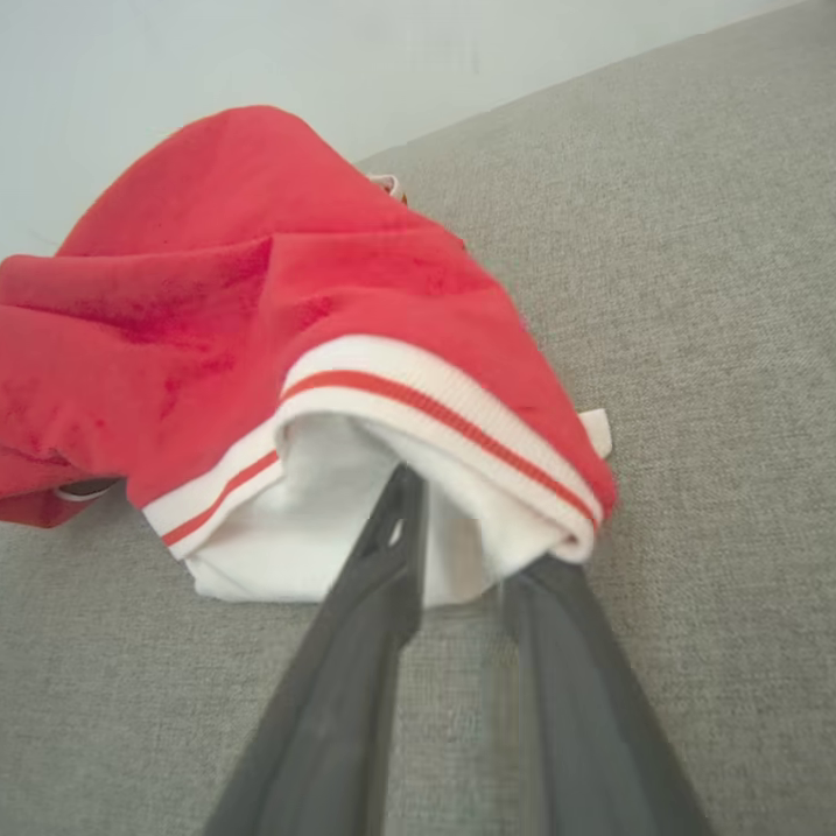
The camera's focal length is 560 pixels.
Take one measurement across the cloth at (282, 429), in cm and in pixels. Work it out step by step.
Actual size ≈ 11.5 cm
Endpoints: (193, 574), (417, 213)
Size in pixels = √((417 - 193)² + (574 - 213)²) = 425 px
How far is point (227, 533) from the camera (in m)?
0.15
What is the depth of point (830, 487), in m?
0.12
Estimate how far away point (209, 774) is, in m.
0.13
